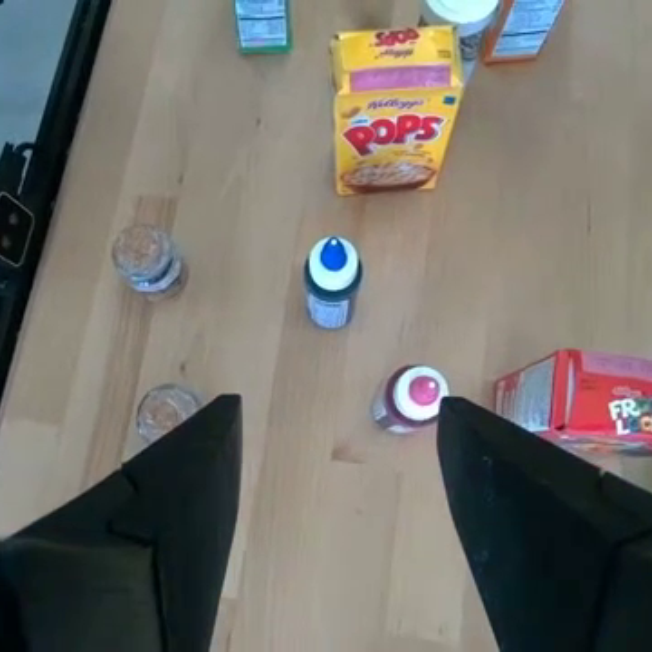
To keep clear of the red-capped bottle @ (413,397), which way should the gripper head, right or left, from the camera's view?
A) right
B) left
Answer: B
Going from the top of the image toward the bottom, which do you get to later: the red-capped bottle @ (413,397) or the blue-capped bottle @ (332,281)?
A) the blue-capped bottle
B) the red-capped bottle
Answer: B
